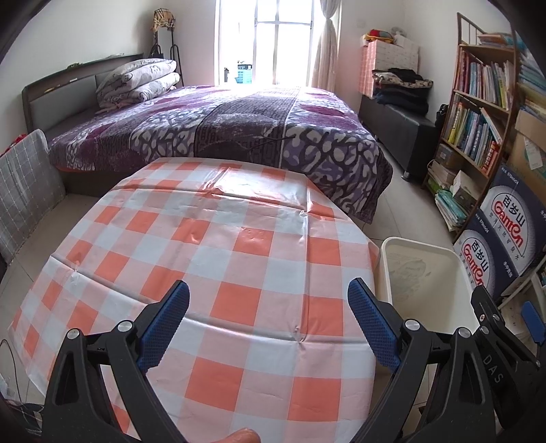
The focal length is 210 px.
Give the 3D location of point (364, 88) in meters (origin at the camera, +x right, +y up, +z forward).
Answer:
(0.999, 1.435, 1.683)

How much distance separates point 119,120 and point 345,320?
1145 millimetres

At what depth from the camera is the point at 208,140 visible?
55.3 centimetres

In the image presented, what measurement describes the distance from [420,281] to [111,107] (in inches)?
86.29

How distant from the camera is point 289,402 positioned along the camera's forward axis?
0.536 ft

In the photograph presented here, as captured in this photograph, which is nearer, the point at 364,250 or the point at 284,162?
the point at 364,250

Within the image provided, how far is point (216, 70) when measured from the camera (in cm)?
202.3

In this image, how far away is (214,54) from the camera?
1.859 m

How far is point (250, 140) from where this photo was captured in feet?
1.768

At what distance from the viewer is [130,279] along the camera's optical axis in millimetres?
263

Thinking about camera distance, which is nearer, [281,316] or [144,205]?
[281,316]

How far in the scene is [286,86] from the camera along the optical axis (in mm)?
1467

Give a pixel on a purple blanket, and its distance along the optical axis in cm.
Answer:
(222, 129), 54.2 cm

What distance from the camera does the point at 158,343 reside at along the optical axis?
0.069 m

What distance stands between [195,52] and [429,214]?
9.522ft

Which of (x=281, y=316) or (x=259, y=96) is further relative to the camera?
(x=259, y=96)

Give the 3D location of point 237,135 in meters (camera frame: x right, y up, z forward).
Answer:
(-0.087, 0.250, 0.539)

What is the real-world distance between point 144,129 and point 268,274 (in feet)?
2.155
